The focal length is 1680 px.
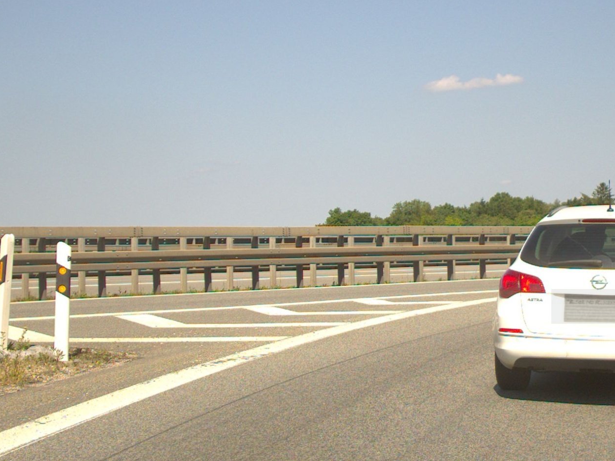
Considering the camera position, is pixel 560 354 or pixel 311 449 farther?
pixel 560 354

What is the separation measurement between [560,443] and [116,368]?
16.6ft

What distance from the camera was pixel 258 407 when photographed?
12.1m

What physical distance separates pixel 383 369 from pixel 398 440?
3.97 metres

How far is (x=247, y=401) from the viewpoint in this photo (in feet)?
40.4

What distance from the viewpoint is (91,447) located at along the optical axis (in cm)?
1005

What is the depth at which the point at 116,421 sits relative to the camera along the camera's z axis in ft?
36.3

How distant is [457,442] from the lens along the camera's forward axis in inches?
419

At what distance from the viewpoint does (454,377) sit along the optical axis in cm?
1426

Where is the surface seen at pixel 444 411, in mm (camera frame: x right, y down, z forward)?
(983, 1291, 12035)

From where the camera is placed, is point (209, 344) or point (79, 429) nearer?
point (79, 429)

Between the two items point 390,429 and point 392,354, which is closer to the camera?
point 390,429

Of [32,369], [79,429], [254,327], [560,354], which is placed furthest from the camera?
[254,327]

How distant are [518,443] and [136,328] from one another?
8.90 metres

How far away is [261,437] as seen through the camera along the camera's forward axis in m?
10.6

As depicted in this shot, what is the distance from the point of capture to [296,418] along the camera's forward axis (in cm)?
1140

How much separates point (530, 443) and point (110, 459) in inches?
108

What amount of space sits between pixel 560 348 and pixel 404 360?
4002mm

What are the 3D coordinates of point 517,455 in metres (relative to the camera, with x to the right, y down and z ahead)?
(1.26, 1.35, 10.07)

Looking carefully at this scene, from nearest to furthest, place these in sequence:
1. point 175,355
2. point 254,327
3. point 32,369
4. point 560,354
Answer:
point 560,354
point 32,369
point 175,355
point 254,327

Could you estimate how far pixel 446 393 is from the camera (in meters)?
13.0

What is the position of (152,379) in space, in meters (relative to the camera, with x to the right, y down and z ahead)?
(-1.25, 1.19, 13.58)

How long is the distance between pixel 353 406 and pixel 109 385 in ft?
6.89
